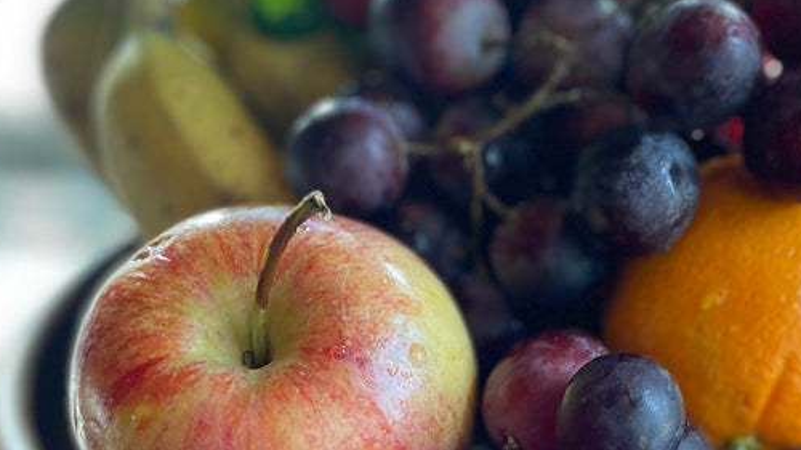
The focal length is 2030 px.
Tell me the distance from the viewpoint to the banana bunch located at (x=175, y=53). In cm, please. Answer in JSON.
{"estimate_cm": 48.0}
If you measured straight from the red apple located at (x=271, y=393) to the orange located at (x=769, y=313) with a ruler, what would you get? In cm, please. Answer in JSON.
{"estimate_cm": 10.3}
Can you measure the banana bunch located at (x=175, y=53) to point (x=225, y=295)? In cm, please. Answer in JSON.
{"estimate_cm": 11.5}
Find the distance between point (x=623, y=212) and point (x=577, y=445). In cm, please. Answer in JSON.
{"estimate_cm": 5.7}
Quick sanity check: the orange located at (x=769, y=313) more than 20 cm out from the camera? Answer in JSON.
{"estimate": true}
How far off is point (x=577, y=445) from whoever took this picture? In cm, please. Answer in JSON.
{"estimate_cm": 36.1}
